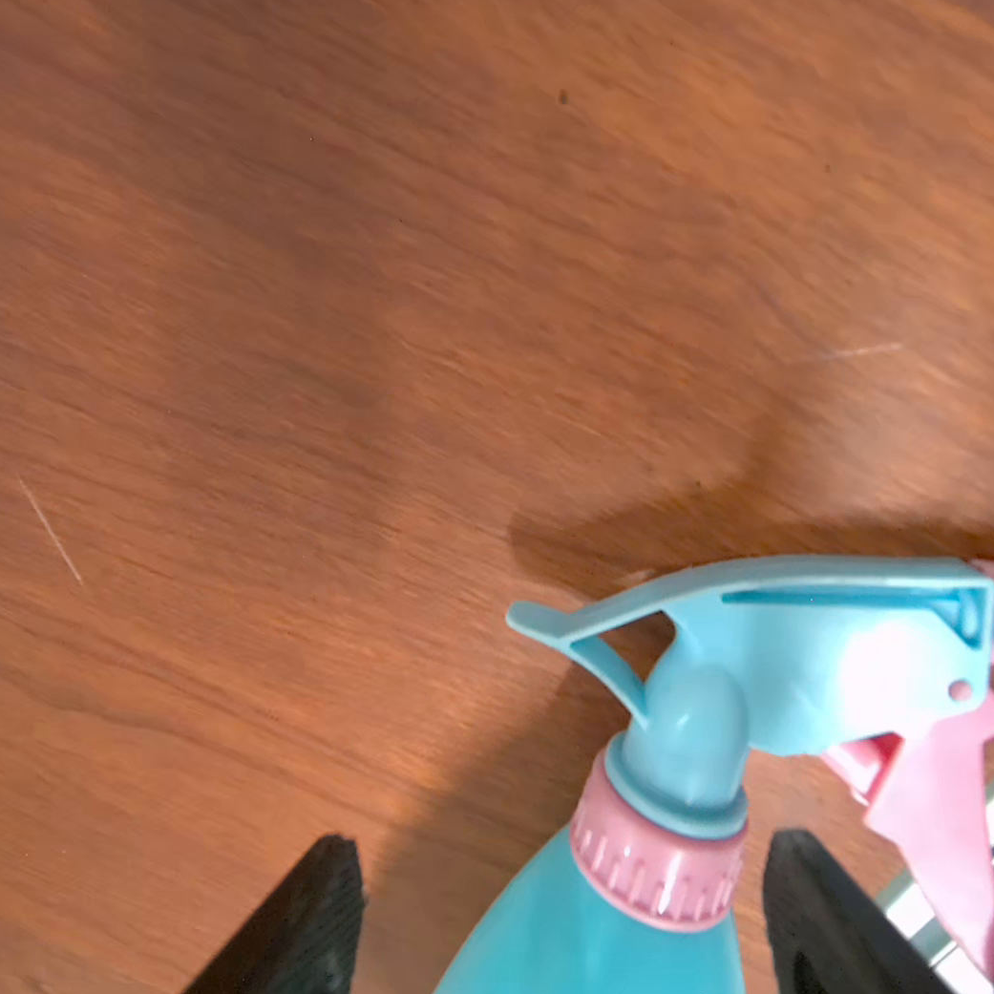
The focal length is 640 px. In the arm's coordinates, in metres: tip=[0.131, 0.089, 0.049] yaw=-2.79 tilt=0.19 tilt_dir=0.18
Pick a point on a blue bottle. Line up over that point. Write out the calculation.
Blue bottle: pixel (591, 991)
Going straight down, the gripper lands at: (597, 753)
Offset right in the picture: about 0.004 m
Offset up in the picture: about -0.028 m
Picture right, in the arm's axes = (cos(yaw), sin(yaw)) = (cos(-2.79), sin(-2.79)) = (-0.939, -0.344)
Picture up, in the arm's axes = (-sin(yaw), cos(yaw)) = (0.344, -0.939)
Move = offset right * picture right + offset up * picture up = 0.004 * (-0.939, -0.344) + (-0.028) * (0.344, -0.939) = (-0.013, 0.025) m
New position = tip + move = (0.131, 0.089) + (-0.013, 0.025) = (0.118, 0.114) m
Distance to move = sqrt((-0.013)^2 + 0.025^2) = 0.028 m
Lined up to begin with (within 0.02 m)? 0.028 >= 0.02, so no
